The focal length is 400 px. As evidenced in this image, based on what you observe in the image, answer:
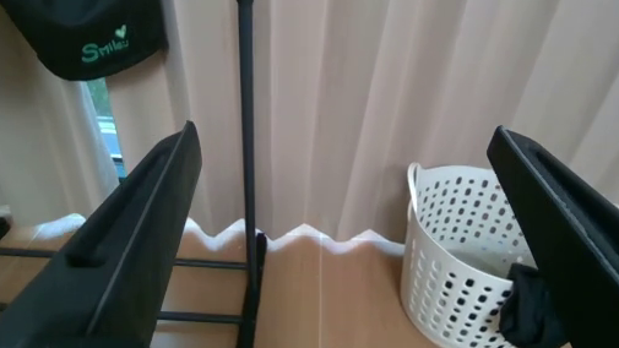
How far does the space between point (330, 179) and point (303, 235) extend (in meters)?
0.25

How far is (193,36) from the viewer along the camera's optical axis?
0.83 metres

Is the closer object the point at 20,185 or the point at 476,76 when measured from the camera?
the point at 476,76

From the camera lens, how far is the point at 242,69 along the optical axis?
66.0cm

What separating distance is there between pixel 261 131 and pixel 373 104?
28.0 cm

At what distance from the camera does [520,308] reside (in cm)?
74.0

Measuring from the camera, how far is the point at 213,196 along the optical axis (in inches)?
43.65

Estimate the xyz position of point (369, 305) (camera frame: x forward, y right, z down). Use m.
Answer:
(1.074, 0.162, 0.355)

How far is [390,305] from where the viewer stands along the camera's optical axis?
1079 millimetres

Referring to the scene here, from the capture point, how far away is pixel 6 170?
1.04 m

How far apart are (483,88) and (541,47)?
0.471 ft

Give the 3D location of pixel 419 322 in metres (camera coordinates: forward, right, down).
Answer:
(0.985, 0.274, 0.369)

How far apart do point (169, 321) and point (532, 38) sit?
106.6 cm

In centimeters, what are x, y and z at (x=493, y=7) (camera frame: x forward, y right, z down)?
(78.3, 37.5, -33.9)

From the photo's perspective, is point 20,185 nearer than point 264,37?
No

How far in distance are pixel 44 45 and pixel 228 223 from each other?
69.1 cm

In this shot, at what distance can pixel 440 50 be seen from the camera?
848mm

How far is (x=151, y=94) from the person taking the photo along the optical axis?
0.94 meters

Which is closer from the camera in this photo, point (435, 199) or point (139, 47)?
point (139, 47)

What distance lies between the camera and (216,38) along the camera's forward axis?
87.1 centimetres

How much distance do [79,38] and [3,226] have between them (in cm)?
82.2
